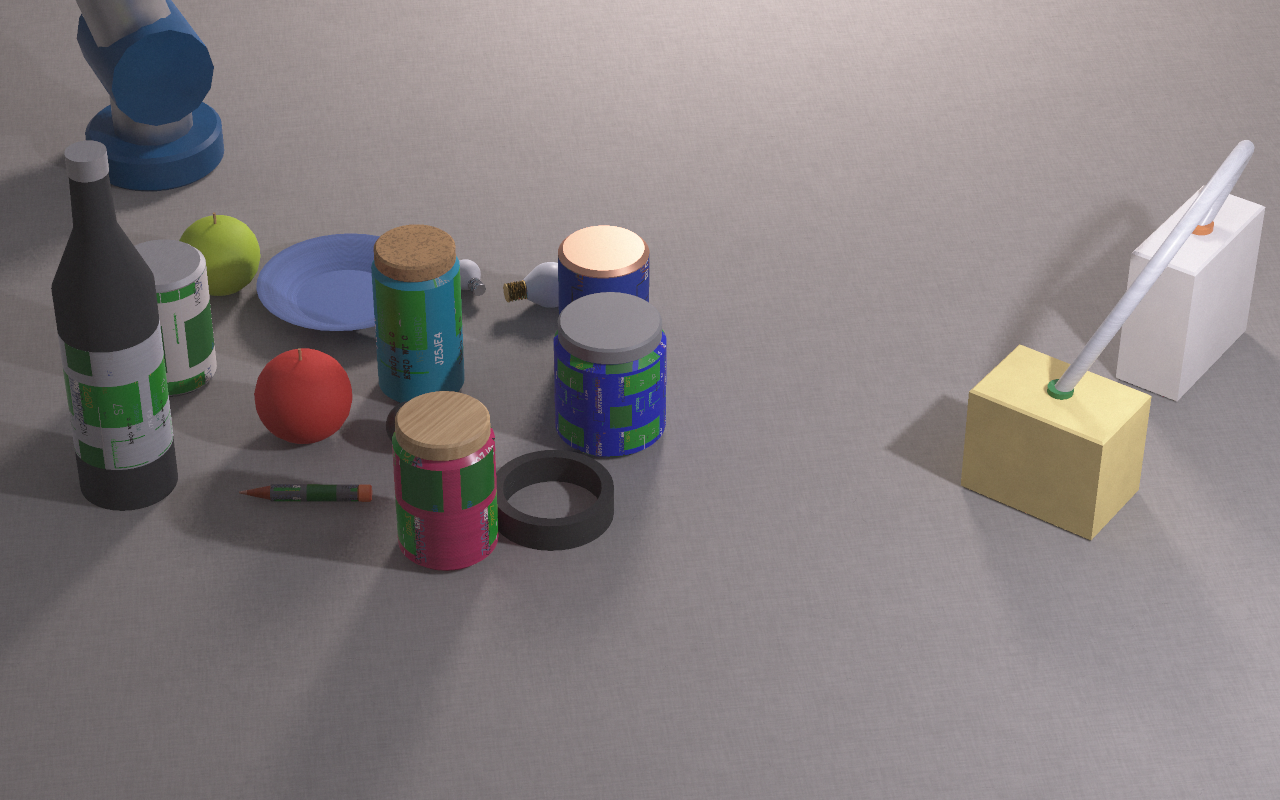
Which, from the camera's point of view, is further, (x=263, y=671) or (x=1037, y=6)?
(x=1037, y=6)

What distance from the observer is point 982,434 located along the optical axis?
217.6 cm

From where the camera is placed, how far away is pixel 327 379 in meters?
2.22

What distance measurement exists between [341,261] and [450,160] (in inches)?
7.82

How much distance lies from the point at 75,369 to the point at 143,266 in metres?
0.10

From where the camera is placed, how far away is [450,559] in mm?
2120

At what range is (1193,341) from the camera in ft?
7.50

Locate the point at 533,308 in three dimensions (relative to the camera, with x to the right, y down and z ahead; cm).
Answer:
(-9.1, -7.8, 241.4)

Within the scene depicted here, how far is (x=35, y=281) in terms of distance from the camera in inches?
96.28

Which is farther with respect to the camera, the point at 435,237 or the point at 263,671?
the point at 435,237

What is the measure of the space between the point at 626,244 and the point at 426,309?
175mm

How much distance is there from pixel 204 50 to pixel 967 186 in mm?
694

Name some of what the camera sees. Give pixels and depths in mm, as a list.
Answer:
- bulb (536, 286): 2392 mm
- bottle (111, 349): 2102 mm

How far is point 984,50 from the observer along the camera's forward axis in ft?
9.10

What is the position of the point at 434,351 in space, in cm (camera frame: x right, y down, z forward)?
(-16.4, -3.9, 226.5)

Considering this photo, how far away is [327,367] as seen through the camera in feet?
7.32

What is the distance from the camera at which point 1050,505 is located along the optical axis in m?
2.17
